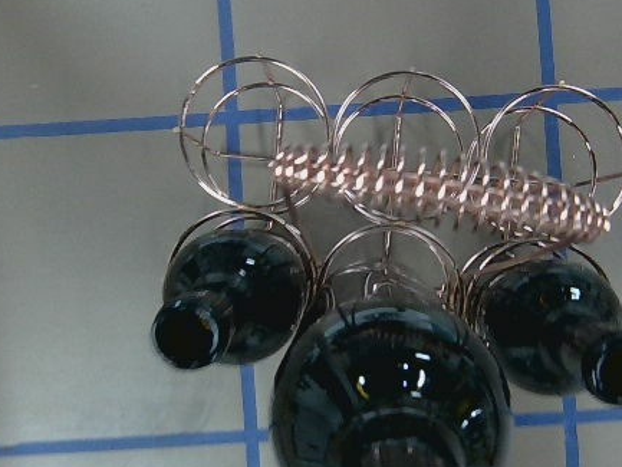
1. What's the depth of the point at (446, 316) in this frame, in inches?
Approx. 7.5 in.
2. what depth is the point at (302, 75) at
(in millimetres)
Approx. 491 mm.
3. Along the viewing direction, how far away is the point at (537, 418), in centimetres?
Approx. 47.7 cm.
